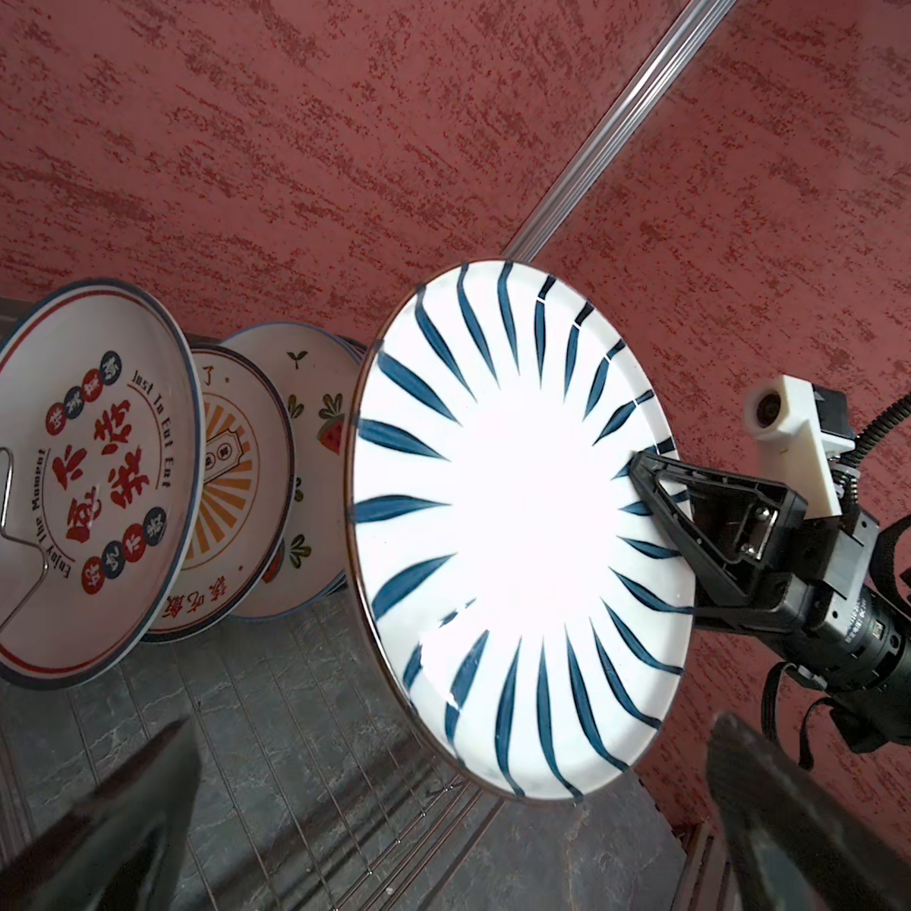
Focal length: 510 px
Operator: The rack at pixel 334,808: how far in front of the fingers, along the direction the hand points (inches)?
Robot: 6.3 in
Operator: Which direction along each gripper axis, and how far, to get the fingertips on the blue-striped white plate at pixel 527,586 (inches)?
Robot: 1.3 in right, 2.0 in down, 4.0 in forward
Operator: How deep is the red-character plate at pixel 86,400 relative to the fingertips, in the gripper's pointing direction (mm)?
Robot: 217 mm
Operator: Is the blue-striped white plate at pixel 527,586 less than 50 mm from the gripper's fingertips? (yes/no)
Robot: no
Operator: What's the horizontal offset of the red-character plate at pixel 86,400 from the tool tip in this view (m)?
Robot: 0.207 m left
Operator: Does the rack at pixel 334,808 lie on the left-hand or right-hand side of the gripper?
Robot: left
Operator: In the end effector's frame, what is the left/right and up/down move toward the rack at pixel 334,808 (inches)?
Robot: 3.2 in left, 11.3 in down
